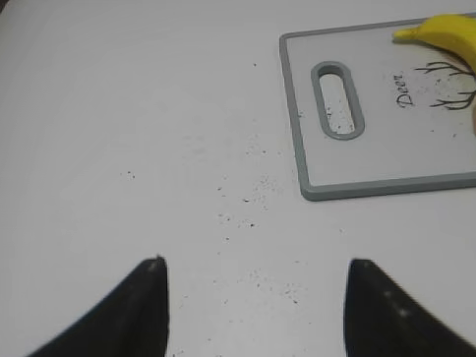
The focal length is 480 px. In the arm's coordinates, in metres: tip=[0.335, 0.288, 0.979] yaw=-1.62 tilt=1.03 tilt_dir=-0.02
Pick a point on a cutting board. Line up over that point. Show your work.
Cutting board: at (405, 127)
Going straight down, the gripper lands: below the picture
Offset right in the picture: about 0.132 m
Offset up in the picture: about 0.254 m
Picture right, in the arm's axes = (cos(yaw), sin(yaw)) = (cos(-1.62), sin(-1.62)) = (-0.049, -0.999)
Picture up, in the arm's axes = (-sin(yaw), cos(yaw)) = (0.999, -0.049)
Move = offset right * picture right + offset up * picture up = 0.132 * (-0.049, -0.999) + 0.254 * (0.999, -0.049) = (0.247, -0.144) m
Target = tip + move = (0.335, 0.288) + (0.247, -0.144) = (0.582, 0.144) m
Distance to move = sqrt(0.247^2 + (-0.144)^2) = 0.286 m
Lined up before the move (within 0.02 m)? 0.286 >= 0.02, so no
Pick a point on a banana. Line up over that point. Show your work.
Banana: at (468, 37)
Going straight down, the gripper lands: below the picture
Offset right in the picture: about 0.200 m
Offset up in the picture: about 0.341 m
Picture right, in the arm's axes = (cos(yaw), sin(yaw)) = (cos(-1.62), sin(-1.62)) = (-0.049, -0.999)
Picture up, in the arm's axes = (-sin(yaw), cos(yaw)) = (0.999, -0.049)
Move = offset right * picture right + offset up * picture up = 0.200 * (-0.049, -0.999) + 0.341 * (0.999, -0.049) = (0.331, -0.217) m
Target = tip + move = (0.335, 0.288) + (0.331, -0.217) = (0.666, 0.071) m
Distance to move = sqrt(0.331^2 + (-0.217)^2) = 0.396 m
Lined up before the move (within 0.02 m)? 0.396 >= 0.02, so no
